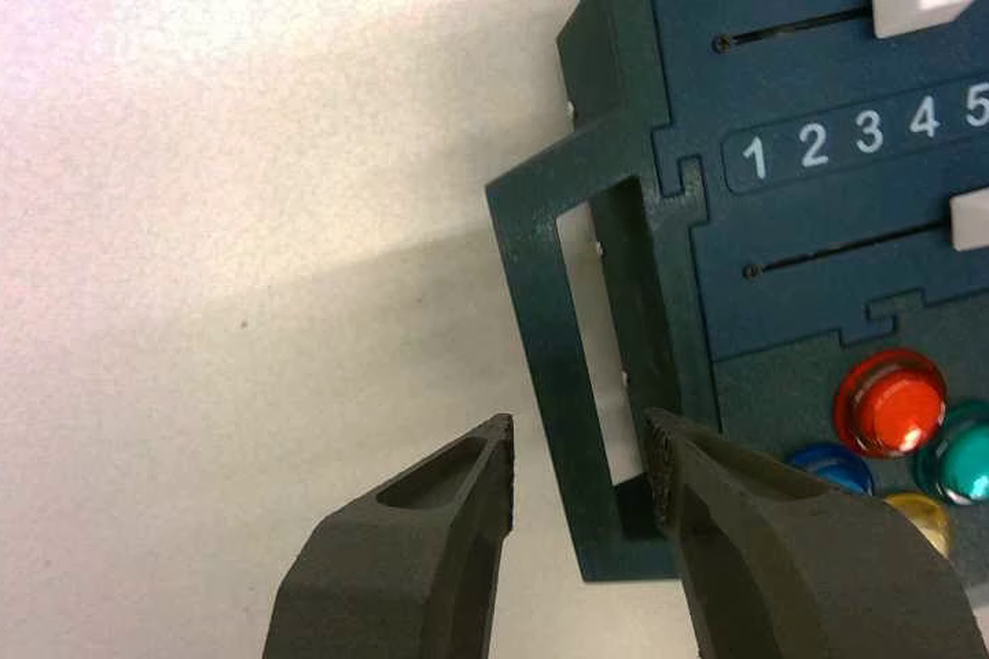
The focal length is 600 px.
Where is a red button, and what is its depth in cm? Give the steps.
Pixel: (892, 391)
Endpoints: (835, 402), (944, 402)
Apparent span = 944 - 835 = 109 px
Physical span ≈ 2.8 cm
Distance from the camera = focal length * physical span / apparent span = 600 * 2.8 / 109 = 15.4 cm
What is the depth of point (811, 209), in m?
0.149
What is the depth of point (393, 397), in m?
0.244
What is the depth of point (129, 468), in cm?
23.9
